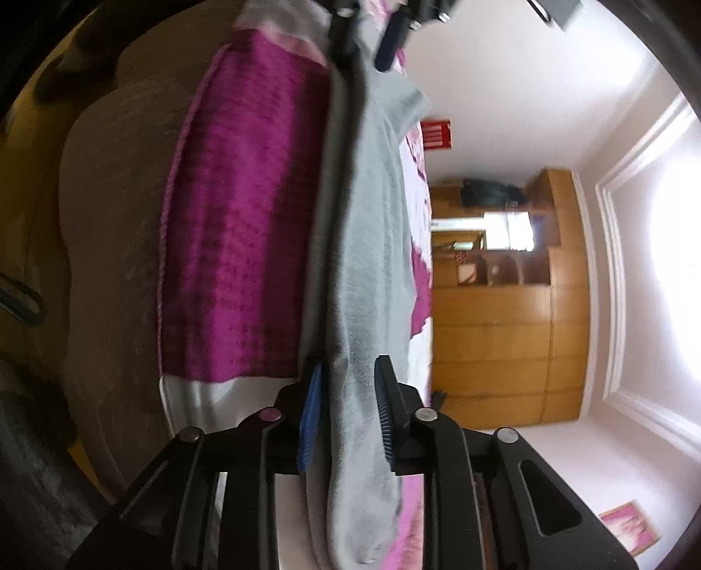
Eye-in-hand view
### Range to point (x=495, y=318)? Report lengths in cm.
263.9

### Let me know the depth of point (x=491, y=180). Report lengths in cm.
302.2

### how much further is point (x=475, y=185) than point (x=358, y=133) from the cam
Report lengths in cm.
264.7

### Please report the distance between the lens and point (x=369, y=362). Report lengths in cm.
13.7

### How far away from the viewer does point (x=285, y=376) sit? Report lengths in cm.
11.2

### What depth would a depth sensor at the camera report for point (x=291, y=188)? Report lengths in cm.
11.3

